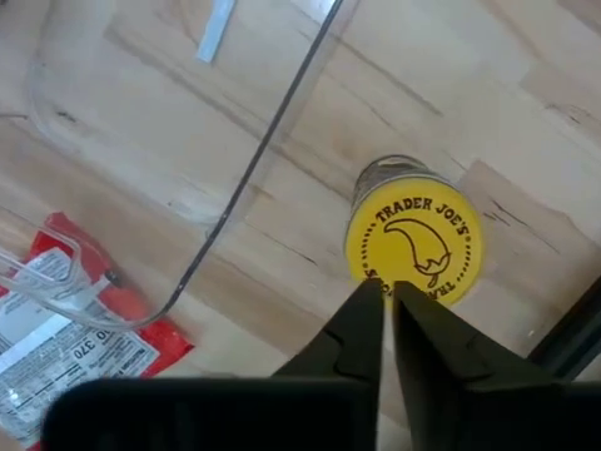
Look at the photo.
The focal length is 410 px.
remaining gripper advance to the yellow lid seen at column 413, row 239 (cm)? About 3.6 centimetres.
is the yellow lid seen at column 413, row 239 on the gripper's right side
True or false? true
